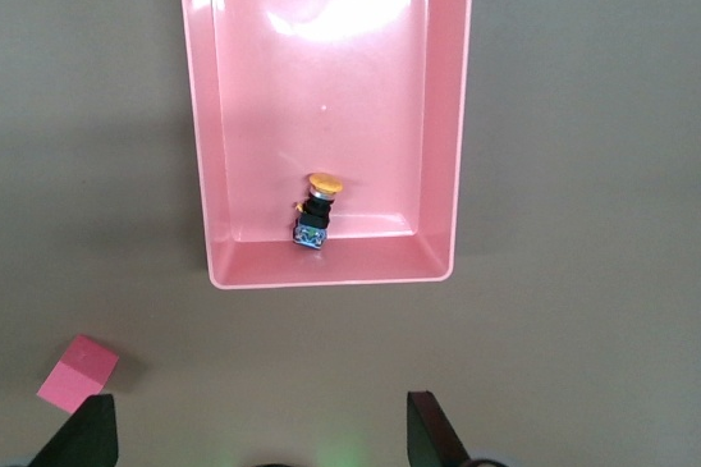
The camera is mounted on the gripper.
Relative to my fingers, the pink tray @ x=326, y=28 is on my right.
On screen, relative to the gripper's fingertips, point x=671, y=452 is lower.
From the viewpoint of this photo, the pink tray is 0.508 m away.
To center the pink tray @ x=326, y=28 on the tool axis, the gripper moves 0.047 m to the right and 0.214 m up.
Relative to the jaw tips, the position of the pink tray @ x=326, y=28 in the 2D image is higher.
